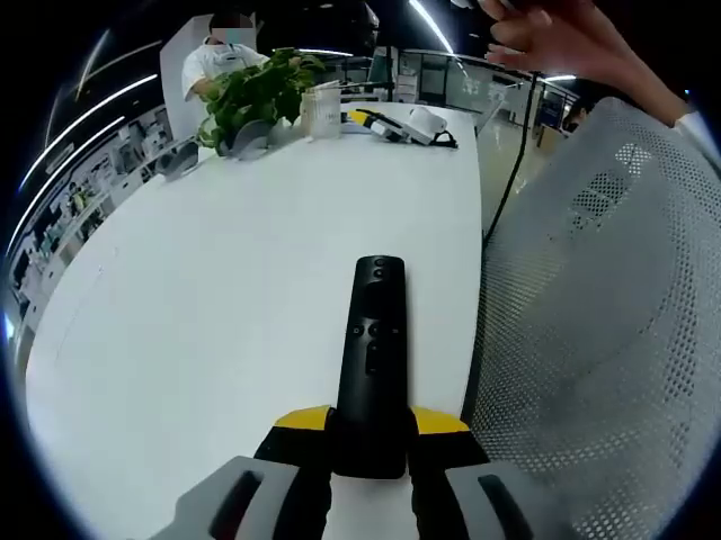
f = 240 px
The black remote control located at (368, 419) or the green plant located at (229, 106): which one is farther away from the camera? green plant
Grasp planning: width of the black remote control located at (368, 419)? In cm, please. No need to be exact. 3
